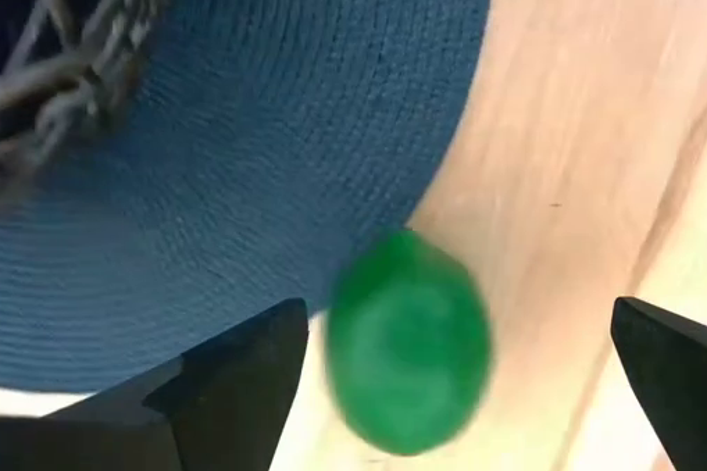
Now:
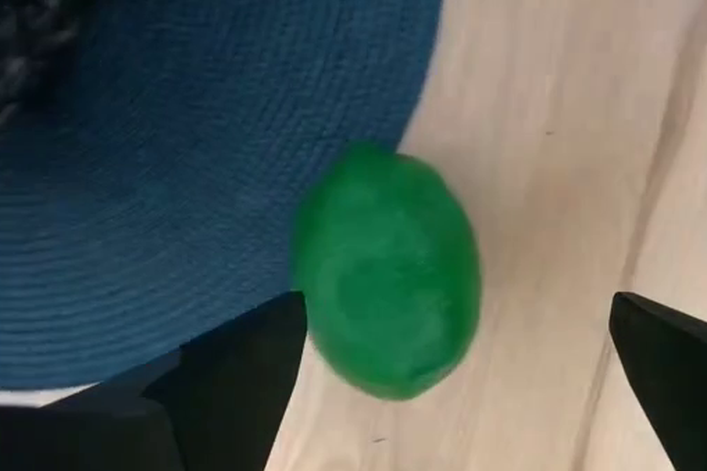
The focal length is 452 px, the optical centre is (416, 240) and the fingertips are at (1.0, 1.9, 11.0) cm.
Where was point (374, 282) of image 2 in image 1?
[393, 349]
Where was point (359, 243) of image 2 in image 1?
[383, 313]
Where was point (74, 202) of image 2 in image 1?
[105, 224]
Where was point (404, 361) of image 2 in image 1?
[410, 425]
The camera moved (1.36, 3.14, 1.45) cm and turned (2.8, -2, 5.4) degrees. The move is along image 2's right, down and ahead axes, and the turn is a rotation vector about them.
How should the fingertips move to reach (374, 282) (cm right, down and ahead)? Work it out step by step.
Match in image 1: (393, 349)
Lens distortion: small
With the camera's turn undone = (393, 349) rotated by (-2.8, 2, -5.4) degrees = (420, 374)
Parallax in y = 374 - 282 = 92 px
Pixels from centre = 374 - 240 = 134 px
Depth = (focal length * move down - pixels from centre * move ahead) / parallax = (452 * 3.14 - 134 * 1.45) / 92 = (1419.28 - 194.3) / 92 = 1224.98 / 92 = 13.3 cm
Right of the camera = (x - centre x) * depth / focal length = (374 - 416) * 13.3 / 452 = -1.2 cm
Down from the camera = (y - centre y) * depth / focal length = (282 - 240) * 13.3 / 452 = 1.2 cm
Offset = (right, down, depth) - fingertips = (-1.2, 1.2, 13.3) - (1.0, 1.9, 11.0) = (-2.2, -0.7, 2.3) cm
Would closing now pinch that exact spot? no
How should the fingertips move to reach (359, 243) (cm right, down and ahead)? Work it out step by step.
Match in image 1: (383, 313)
Lens distortion: small
With the camera's turn undone = (383, 313) rotated by (-2.8, 2, -5.4) degrees = (407, 338)
Parallax in y = 338 - 243 = 95 px
Pixels from centre = 338 - 240 = 98 px
Depth = (focal length * move down - pixels from centre * move ahead) / parallax = (452 * 3.14 - 98 * 1.45) / 95 = (1419.28 - 142.1) / 95 = 1277.18 / 95 = 13.4 cm
Right of the camera = (x - centre x) * depth / focal length = (359 - 416) * 13.4 / 452 = -1.7 cm
Down from the camera = (y - centre y) * depth / focal length = (243 - 240) * 13.4 / 452 = 0.1 cm
Offset = (right, down, depth) - fingertips = (-1.7, 0.1, 13.4) - (1.0, 1.9, 11.0) = (-2.7, -1.8, 2.4) cm
Would closing now pinch that exact spot? no
